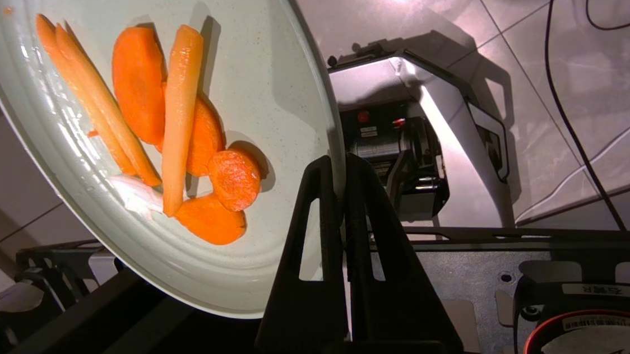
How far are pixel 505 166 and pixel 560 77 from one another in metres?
0.28

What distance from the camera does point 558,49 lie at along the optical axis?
905 millimetres

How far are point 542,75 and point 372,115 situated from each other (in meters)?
0.48

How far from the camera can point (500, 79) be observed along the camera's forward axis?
989 millimetres

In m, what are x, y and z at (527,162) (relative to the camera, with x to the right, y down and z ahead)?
(0.636, -0.042, 1.083)

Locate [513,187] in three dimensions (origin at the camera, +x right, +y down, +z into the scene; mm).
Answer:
(621, 33, 1135)

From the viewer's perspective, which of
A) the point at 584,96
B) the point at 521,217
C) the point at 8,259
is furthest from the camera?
the point at 521,217

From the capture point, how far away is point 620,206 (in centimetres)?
101.7

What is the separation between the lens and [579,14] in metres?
0.86

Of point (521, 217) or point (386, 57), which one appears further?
point (521, 217)

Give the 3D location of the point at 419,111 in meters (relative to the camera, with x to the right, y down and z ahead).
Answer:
(0.238, -0.150, 0.828)

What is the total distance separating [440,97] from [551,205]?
61.4cm

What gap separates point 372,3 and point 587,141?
70.2 cm

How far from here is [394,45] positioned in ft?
3.38

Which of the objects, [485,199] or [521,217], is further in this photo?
[521,217]

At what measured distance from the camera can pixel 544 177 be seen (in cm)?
108.6

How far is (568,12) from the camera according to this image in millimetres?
860

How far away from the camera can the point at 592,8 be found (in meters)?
0.84

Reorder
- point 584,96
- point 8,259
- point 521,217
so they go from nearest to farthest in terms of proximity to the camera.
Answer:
point 8,259
point 584,96
point 521,217

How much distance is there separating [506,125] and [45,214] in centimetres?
125.9

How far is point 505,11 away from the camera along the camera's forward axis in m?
0.90

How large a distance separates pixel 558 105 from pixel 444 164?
15.83 inches

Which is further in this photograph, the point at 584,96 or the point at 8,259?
the point at 584,96
